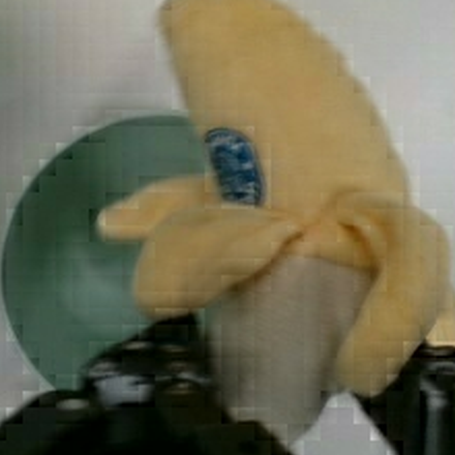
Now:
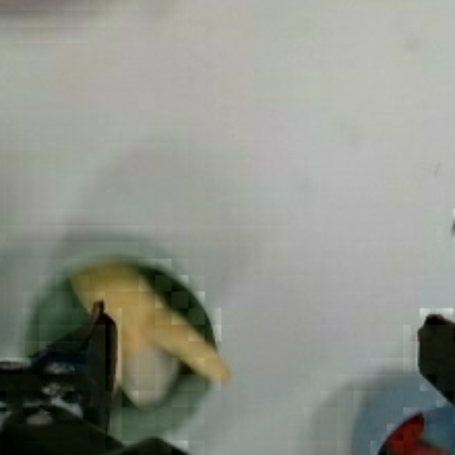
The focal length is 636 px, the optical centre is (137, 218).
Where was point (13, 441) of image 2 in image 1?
on the gripper
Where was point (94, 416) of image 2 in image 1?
on the gripper
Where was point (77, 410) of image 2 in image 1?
on the gripper
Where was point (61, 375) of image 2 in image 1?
on the gripper
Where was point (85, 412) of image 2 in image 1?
on the gripper
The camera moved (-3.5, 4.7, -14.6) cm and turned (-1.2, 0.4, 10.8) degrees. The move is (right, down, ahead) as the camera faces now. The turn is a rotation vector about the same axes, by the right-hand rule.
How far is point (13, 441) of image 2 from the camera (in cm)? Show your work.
Match in image 1: it moves with the camera, so can't triangulate
Depth by eye: about 9.7 cm
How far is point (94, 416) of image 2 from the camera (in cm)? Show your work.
Match in image 1: it moves with the camera, so can't triangulate
Depth by eye: about 11.1 cm
